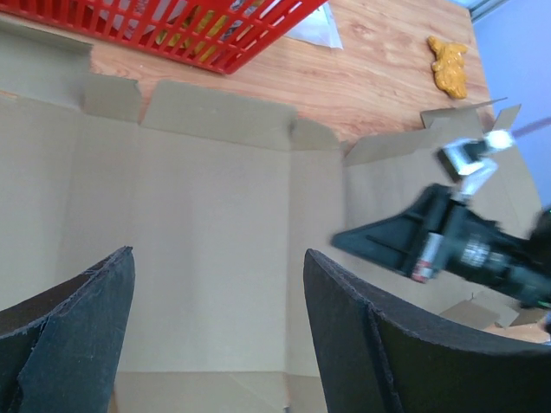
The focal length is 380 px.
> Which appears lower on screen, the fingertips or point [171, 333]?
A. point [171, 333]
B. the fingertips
A.
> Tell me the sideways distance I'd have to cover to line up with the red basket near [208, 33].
Left: 1.4 centimetres.
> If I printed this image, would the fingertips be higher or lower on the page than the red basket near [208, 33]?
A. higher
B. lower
B.
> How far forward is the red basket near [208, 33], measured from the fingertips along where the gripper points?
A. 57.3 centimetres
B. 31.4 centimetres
B.
